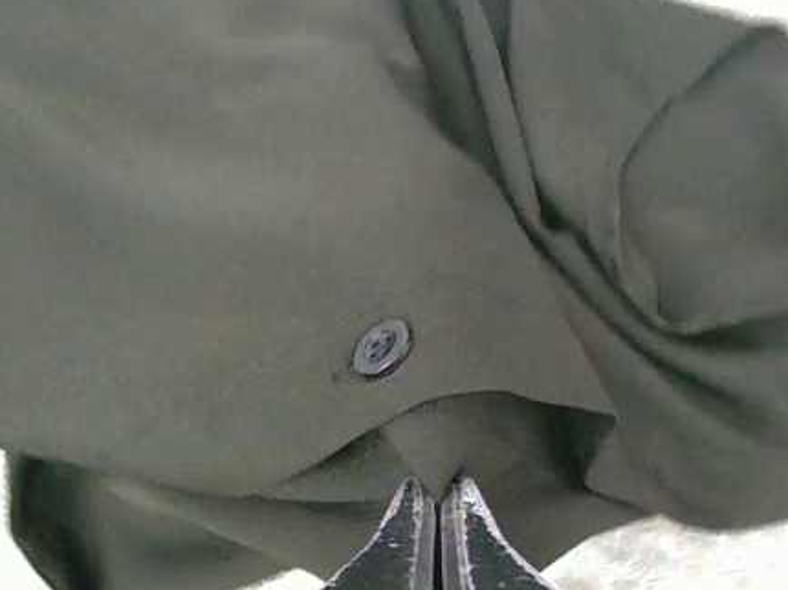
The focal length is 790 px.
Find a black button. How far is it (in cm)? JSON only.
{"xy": [385, 345], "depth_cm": 23.0}
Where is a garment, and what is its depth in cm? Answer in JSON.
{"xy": [77, 191], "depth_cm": 24.1}
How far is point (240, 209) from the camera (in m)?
0.24
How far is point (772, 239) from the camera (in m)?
0.25
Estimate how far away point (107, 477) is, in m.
0.23
